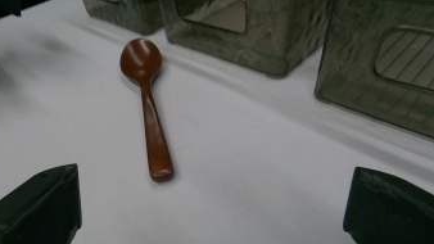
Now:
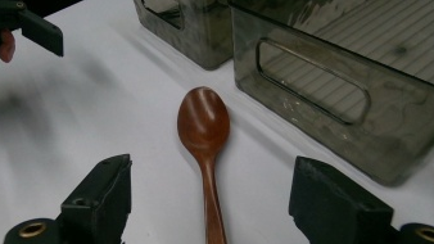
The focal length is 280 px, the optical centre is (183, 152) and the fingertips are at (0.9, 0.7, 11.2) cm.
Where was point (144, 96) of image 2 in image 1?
[94, 58]
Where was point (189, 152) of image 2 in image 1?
[132, 82]
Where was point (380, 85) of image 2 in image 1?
out of view
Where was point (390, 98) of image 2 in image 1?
out of view
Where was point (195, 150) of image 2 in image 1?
[135, 77]
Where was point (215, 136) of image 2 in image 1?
[150, 65]
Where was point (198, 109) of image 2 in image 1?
[136, 50]
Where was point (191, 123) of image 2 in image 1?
[131, 59]
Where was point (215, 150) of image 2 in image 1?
[150, 74]
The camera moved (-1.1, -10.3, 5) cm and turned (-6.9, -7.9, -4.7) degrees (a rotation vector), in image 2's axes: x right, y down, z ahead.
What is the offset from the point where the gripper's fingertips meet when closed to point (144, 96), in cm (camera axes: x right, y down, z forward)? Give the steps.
Match in image 1: (94, 58)
Lens distortion: small
With the camera's turn undone = (94, 58) rotated by (6.9, 7.9, 4.7) degrees = (141, 17)
Shift in y = 17 − 96 = -79 px
Pixels from centre = 17 − 152 = -135 px
Depth = (focal length × move down − pixels from centre × move ahead) / shift = (280 × (-10.3) − (-135) × 5) / (-79) = (-2884 − (-675)) / (-79) = -2209 / (-79) = 28.0 cm
Right of the camera = (x − centre x) × depth / focal length = (144 − 183) × 28.0 / 280 = -3.9 cm
Down from the camera = (y − centre y) × depth / focal length = (96 − 152) × 28.0 / 280 = -5.6 cm
From the fingertips = (right, down, depth) − fingertips = (-3.9, -5.6, 28.0) − (0.9, 0.7, 11.2) = (-4.8, -6.3, 16.8) cm
Between the fingers? no
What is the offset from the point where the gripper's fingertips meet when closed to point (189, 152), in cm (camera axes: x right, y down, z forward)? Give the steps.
Match in image 1: (132, 82)
Lens distortion: small
With the camera's turn undone = (132, 82) rotated by (6.9, 7.9, 4.7) degrees = (177, 44)
Shift in y = 44 − 152 = -108 px
Pixels from centre = 44 − 152 = -108 px
Depth = (focal length × move down − pixels from centre × move ahead) / shift = (280 × (-10.3) − (-108) × 5) / (-108) = (-2884 − (-540)) / (-108) = -2344 / (-108) = 21.7 cm
Right of the camera = (x − centre x) × depth / focal length = (189 − 183) × 21.7 / 280 = 0.5 cm
Down from the camera = (y − centre y) × depth / focal length = (152 − 152) × 21.7 / 280 = 0.0 cm
From the fingertips = (right, down, depth) − fingertips = (0.5, 0.0, 21.7) − (0.9, 0.7, 11.2) = (-0.4, -0.7, 10.5) cm
Between the fingers? no
